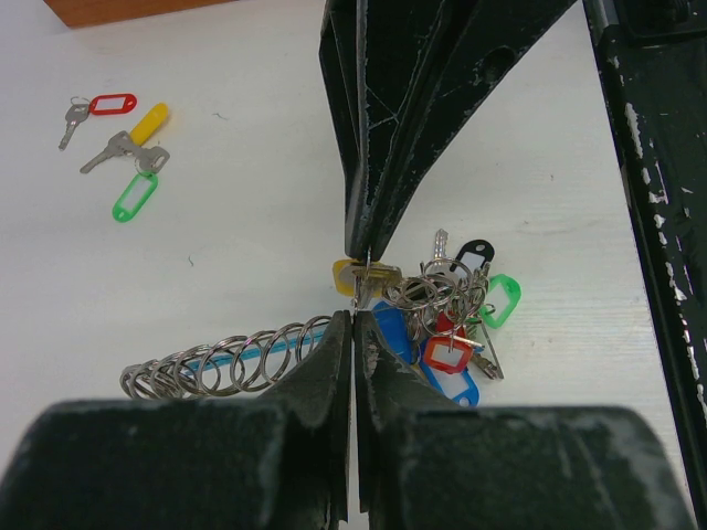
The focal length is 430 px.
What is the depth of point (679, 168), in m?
0.279
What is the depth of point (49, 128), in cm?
40.3
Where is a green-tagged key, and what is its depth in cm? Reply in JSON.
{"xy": [144, 184], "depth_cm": 35.2}
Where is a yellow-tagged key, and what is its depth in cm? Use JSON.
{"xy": [158, 115], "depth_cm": 37.1}
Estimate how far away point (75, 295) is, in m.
0.325
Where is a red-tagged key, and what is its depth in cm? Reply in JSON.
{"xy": [108, 104], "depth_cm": 40.0}
